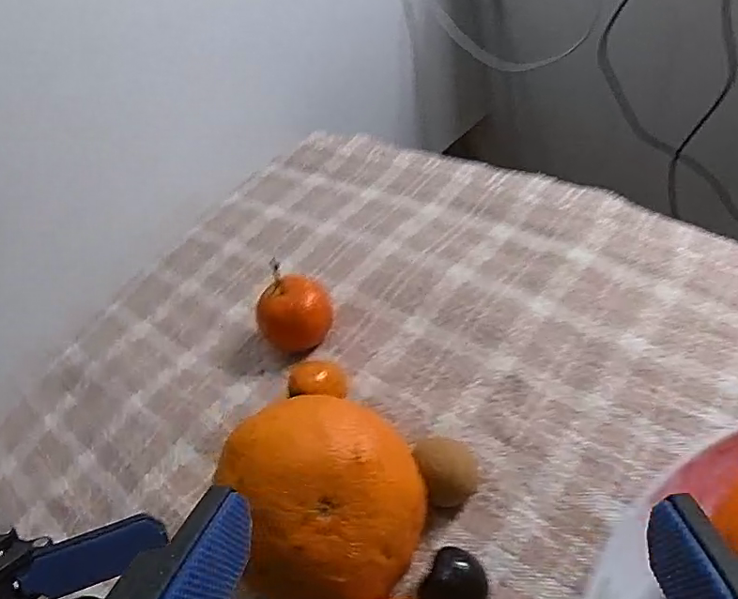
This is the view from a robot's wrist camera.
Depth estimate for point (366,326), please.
~28.5 centimetres

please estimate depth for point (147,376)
~29.9 centimetres

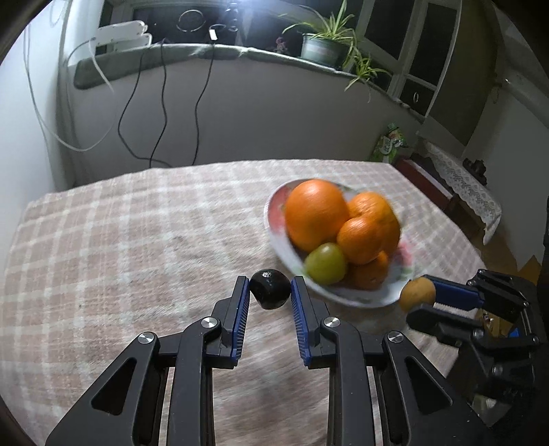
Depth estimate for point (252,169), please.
~31.2 centimetres

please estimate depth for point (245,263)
~19.4 centimetres

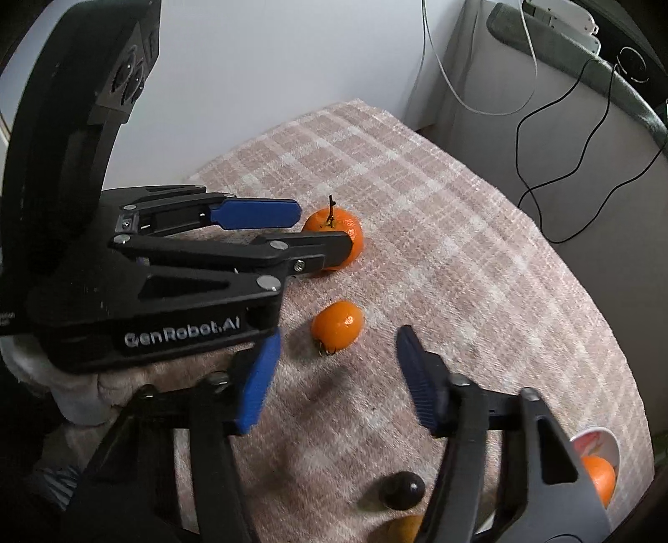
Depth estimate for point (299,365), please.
~13.4 centimetres

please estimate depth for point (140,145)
~16.5 centimetres

